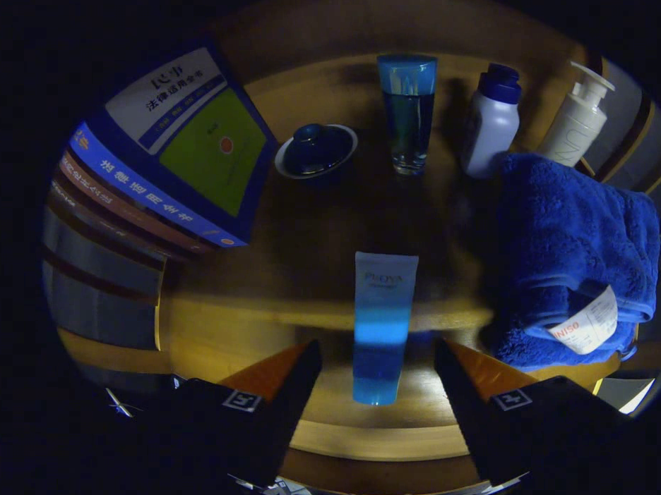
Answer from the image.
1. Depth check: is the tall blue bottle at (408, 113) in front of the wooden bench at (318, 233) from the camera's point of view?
yes
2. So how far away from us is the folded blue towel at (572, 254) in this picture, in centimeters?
About 7.5 centimeters.
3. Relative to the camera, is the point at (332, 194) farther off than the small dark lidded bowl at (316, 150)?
yes
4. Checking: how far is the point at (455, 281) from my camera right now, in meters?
It's about 0.168 meters away.
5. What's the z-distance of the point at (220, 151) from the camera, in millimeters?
Maybe 193 millimeters.
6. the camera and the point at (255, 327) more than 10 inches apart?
no
